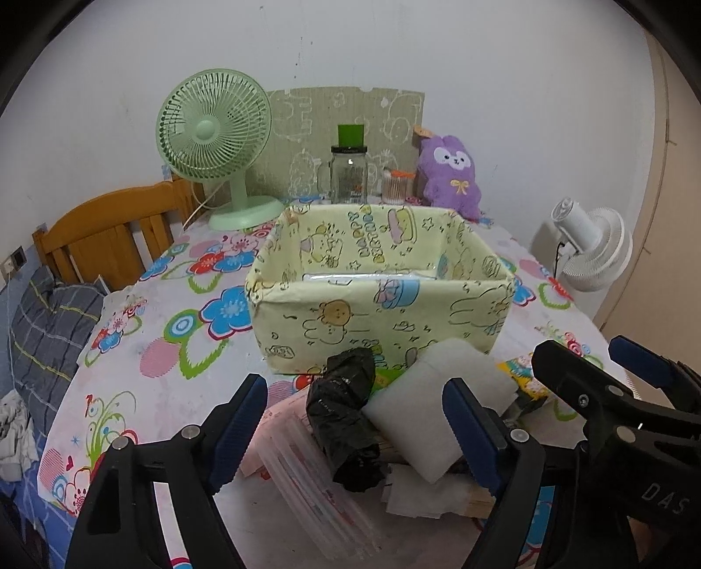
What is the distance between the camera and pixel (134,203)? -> Around 53.5 cm.
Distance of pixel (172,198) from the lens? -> The depth is 54.9 cm.
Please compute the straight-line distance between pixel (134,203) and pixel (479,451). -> Looks like 87.6 cm.
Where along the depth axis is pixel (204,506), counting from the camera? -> 4.3 cm.
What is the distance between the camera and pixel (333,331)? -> The depth is 18.9 cm.
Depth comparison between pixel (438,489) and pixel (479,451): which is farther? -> It would be pixel (438,489).
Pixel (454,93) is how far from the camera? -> Its depth is about 47.1 cm.
